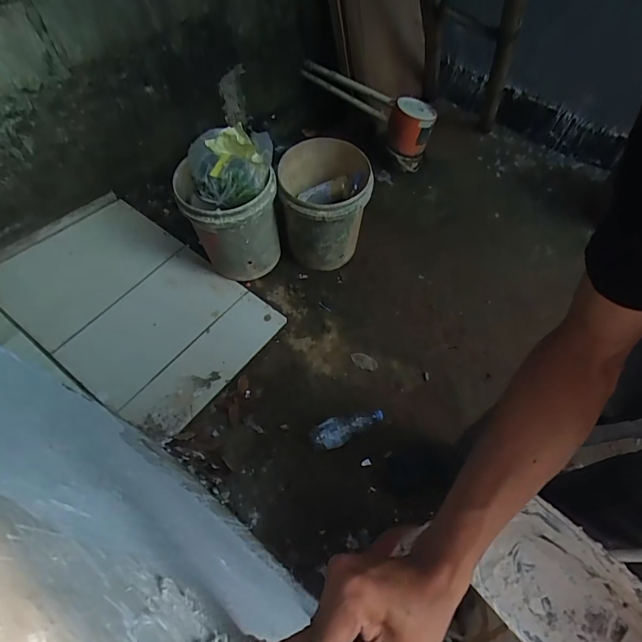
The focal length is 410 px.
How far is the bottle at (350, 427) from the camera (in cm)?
125.4
